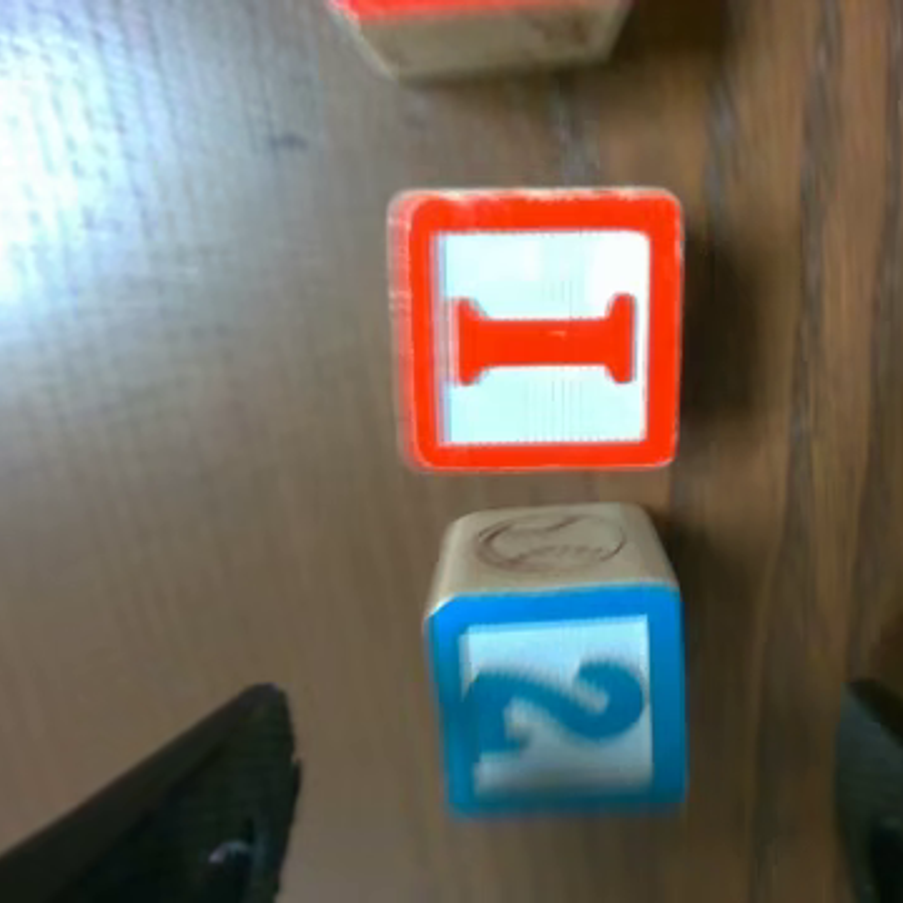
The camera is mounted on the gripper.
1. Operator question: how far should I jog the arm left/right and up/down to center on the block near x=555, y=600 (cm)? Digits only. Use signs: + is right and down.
[0.1, -1.6]
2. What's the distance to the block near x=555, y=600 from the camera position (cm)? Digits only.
9.4
